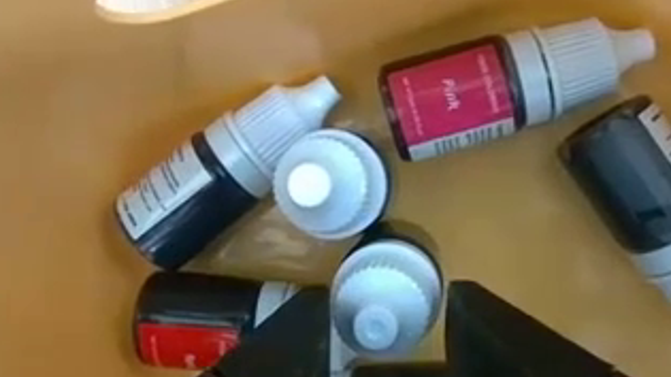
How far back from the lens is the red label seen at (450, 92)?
12 cm
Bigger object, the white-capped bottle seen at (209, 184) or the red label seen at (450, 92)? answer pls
The white-capped bottle
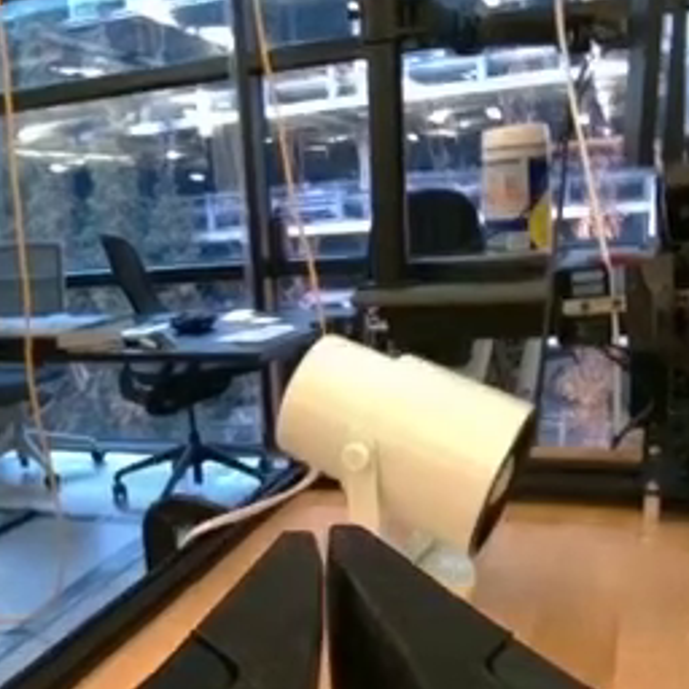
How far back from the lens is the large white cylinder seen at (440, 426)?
54 cm
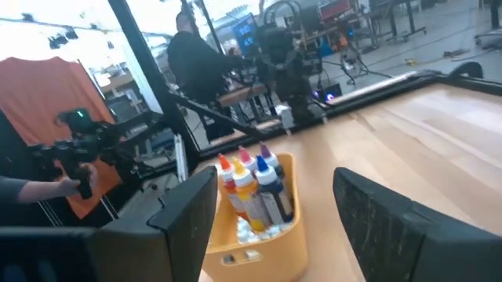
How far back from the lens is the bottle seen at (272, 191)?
35 cm
